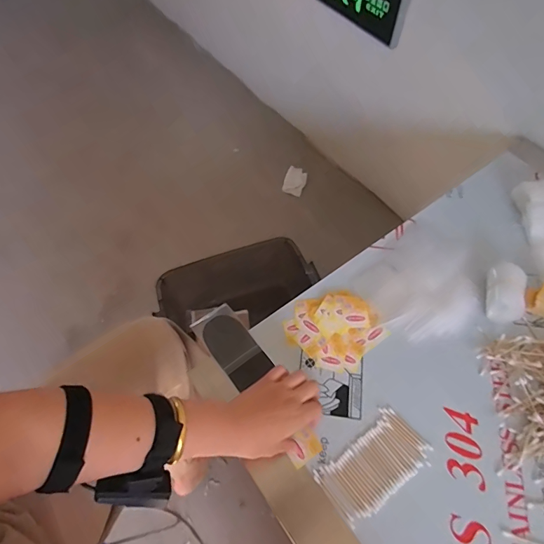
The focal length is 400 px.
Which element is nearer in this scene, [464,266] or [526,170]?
[464,266]

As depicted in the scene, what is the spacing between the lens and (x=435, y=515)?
550 millimetres

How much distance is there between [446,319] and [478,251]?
0.148 metres

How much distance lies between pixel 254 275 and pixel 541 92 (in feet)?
3.035

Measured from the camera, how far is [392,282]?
0.623m

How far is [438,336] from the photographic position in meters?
0.590

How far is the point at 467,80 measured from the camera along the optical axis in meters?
1.099

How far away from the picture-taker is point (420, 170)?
1247mm

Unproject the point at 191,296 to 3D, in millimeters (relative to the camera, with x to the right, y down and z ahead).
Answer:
(-211, 63, 1046)

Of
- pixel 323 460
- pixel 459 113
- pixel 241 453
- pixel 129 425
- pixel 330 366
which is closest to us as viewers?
pixel 129 425

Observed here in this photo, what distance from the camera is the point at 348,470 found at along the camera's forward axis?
1.666 ft

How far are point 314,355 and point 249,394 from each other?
0.439 feet

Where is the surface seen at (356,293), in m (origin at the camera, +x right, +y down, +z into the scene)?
(0.134, 0.034, 0.632)

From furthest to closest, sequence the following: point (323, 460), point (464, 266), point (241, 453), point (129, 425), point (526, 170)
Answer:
1. point (526, 170)
2. point (464, 266)
3. point (323, 460)
4. point (241, 453)
5. point (129, 425)

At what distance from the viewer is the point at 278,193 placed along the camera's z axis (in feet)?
4.498

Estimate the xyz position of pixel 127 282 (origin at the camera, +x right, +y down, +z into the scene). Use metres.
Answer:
(-0.430, 0.030, 1.183)

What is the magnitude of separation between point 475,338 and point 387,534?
1.007ft

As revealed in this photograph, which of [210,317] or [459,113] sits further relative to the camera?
[459,113]

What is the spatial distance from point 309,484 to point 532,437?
540 millimetres

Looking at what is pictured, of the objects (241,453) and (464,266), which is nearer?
(241,453)

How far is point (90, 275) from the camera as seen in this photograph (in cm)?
119.3

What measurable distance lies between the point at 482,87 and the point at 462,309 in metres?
0.811

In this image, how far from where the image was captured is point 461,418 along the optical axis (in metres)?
0.539
